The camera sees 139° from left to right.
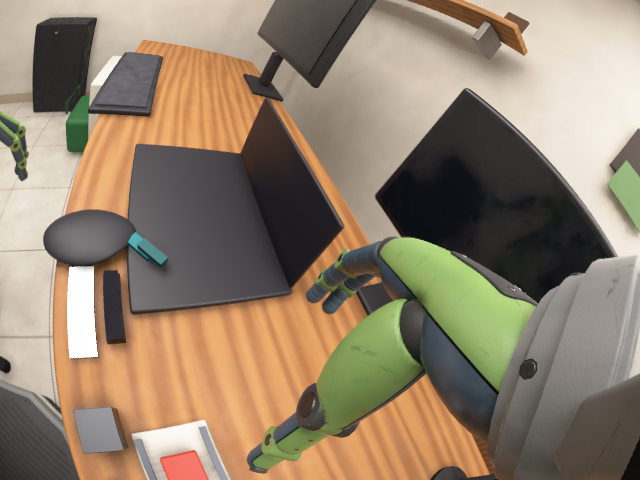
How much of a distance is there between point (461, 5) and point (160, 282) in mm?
1529

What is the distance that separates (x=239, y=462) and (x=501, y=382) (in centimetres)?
42.2

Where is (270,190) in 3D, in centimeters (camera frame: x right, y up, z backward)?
(-11.2, 11.2, -58.6)

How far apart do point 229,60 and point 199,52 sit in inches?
8.33

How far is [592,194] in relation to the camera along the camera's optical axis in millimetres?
672

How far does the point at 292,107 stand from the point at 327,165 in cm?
88.4

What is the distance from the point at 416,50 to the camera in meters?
1.293

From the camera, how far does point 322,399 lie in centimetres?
8.6

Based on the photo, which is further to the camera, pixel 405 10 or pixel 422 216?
pixel 405 10

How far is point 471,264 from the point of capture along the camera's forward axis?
0.253 feet

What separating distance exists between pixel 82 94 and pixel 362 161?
2.427 m

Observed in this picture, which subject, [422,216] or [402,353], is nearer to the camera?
[402,353]

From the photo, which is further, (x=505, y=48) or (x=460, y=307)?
(x=505, y=48)

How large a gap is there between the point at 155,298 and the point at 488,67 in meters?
1.634

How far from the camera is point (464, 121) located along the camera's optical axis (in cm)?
44.7

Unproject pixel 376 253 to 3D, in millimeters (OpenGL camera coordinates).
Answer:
(29, -7, -136)

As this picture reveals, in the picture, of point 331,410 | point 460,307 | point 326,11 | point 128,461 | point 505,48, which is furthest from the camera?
point 505,48

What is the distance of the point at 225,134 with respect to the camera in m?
0.801

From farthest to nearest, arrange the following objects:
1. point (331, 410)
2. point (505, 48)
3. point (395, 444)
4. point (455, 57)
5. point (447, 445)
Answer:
point (455, 57) > point (505, 48) > point (447, 445) > point (395, 444) > point (331, 410)

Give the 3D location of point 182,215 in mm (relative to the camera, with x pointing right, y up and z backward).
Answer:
(-290, 52, -505)

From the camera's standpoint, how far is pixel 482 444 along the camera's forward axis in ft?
3.027

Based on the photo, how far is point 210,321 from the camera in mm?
419

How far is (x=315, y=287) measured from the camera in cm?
21.1
